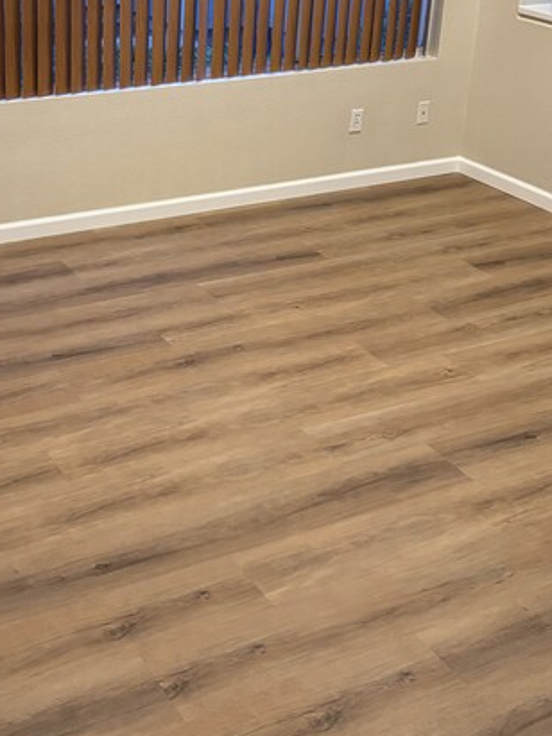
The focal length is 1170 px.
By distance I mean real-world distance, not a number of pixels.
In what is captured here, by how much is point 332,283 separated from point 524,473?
4.39 ft

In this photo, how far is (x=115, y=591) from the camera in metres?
2.82

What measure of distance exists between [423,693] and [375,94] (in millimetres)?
3377

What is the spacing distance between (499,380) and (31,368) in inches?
59.8

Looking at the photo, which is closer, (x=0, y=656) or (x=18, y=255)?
(x=0, y=656)

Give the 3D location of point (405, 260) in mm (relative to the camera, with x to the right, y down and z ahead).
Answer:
(522, -437, 4760)

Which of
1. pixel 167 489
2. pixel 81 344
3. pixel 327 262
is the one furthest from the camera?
pixel 327 262

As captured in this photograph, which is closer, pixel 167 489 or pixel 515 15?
pixel 167 489

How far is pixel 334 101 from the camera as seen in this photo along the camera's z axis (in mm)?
5248

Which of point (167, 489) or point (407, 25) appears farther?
point (407, 25)

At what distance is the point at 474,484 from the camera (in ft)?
11.0

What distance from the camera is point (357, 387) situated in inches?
149

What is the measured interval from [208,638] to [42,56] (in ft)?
8.53

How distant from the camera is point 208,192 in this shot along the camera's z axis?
5.10m

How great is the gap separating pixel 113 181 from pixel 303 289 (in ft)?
3.24

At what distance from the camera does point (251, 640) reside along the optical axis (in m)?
2.71

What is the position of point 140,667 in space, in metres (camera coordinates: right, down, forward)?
(-0.29, 0.64, 2.61)

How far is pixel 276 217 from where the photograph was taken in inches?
201

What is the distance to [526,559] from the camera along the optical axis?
121 inches

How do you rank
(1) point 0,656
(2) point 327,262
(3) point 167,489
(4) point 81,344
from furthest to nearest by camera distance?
(2) point 327,262, (4) point 81,344, (3) point 167,489, (1) point 0,656

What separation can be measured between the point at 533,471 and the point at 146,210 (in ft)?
7.22

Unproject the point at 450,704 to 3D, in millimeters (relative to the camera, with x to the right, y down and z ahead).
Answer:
(360, 694, 2590)

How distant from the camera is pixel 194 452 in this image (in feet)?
11.1
